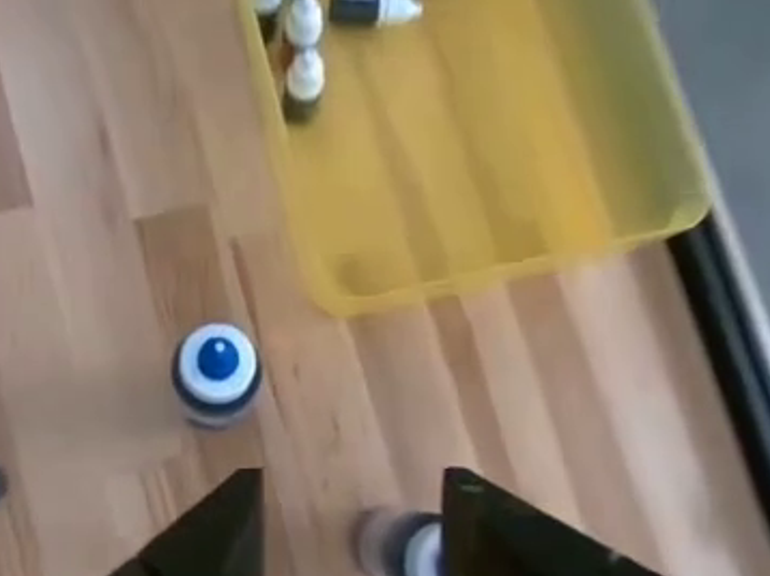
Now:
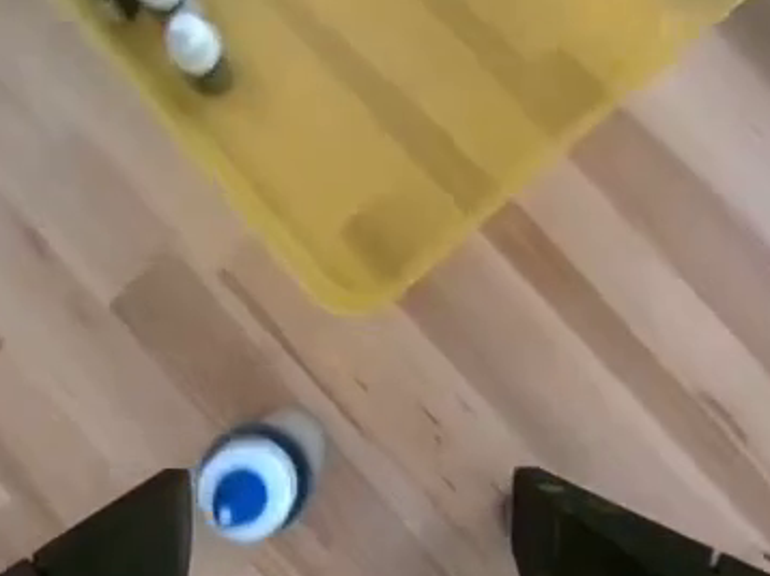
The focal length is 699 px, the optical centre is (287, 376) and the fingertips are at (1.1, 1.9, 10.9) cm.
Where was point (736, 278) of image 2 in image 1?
[580, 429]
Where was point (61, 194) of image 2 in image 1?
[144, 123]
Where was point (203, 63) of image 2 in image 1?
[308, 92]
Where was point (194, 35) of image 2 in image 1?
[314, 68]
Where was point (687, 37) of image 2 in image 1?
[609, 251]
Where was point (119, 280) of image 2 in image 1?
[153, 206]
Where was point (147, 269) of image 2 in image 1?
[180, 209]
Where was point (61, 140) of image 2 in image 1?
[165, 90]
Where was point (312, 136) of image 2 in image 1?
[347, 184]
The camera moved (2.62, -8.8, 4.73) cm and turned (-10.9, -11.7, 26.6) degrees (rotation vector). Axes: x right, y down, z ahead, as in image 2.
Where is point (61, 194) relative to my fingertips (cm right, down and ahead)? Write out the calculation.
Same point in image 1: (144, 123)
Lens distortion: small
Corrected for the turn = (144, 123) rotated by (10.9, 11.7, -26.6) degrees = (146, 43)
Parallax in y = 43 − 194 = -151 px
Pixels from centre = 43 − 376 = -333 px
Depth = (focal length × move down − pixels from centre × move ahead) ÷ parallax = (699 × (-8.8) − (-333) × 4.73) ÷ (-151) = (-6151.2 − (-1575.09)) ÷ (-151) = -4576.11 ÷ (-151) = 30.3 cm
Right of the camera ≈ -9.9 cm
Down from the camera ≈ -8.0 cm
From the fingertips = (right, down, depth) − fingertips = (-9.9, -8.0, 30.3) − (1.1, 1.9, 10.9) = (-11.0, -9.9, 19.4) cm
If I closed now, would that point be between the fingertips? no
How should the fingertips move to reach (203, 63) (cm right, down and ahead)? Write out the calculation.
Same point in image 1: (308, 92)
Lens distortion: small
Corrected for the turn = (308, 92) rotated by (10.9, 11.7, -26.6) degrees = (279, -87)
Parallax in y = -87 − 63 = -150 px
Pixels from centre = -87 − 376 = -463 px
Depth = (focal length × move down − pixels from centre × move ahead) ÷ parallax = (699 × (-8.8) − (-463) × 4.73) ÷ (-150) = (-6151.2 − (-2189.99)) ÷ (-150) = -3961.21 ÷ (-150) = 26.4 cm
Right of the camera = (x − centre x) × depth ÷ focal length = (203 − 287) × 26.4 ÷ 699 = -3.2 cm
Down from the camera = (y − centre y) × depth ÷ focal length = (63 − 376) × 26.4 ÷ 699 = -11.8 cm
From the fingertips = (right, down, depth) − fingertips = (-3.2, -11.8, 26.4) − (1.1, 1.9, 10.9) = (-4.3, -13.7, 15.5) cm
If I closed now, would that point be between the fingertips? no
